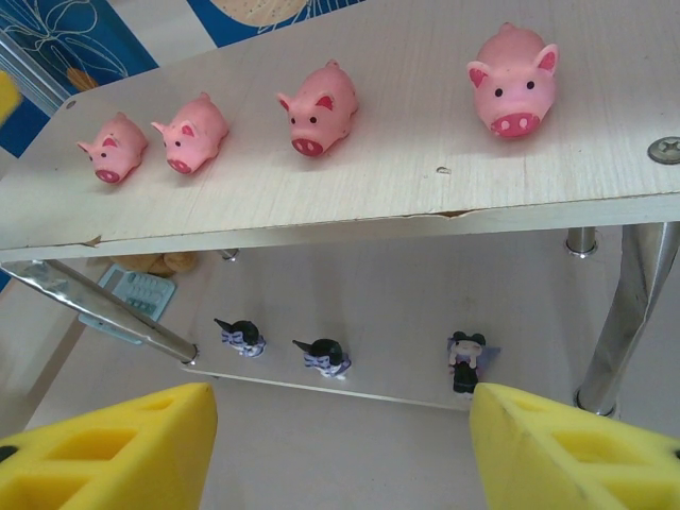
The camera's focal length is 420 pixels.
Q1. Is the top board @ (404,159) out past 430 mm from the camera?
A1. no

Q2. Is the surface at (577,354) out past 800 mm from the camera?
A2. no

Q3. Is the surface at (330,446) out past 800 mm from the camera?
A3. no

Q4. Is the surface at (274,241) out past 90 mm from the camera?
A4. yes

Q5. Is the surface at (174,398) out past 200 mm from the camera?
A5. no

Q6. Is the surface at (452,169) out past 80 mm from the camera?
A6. yes

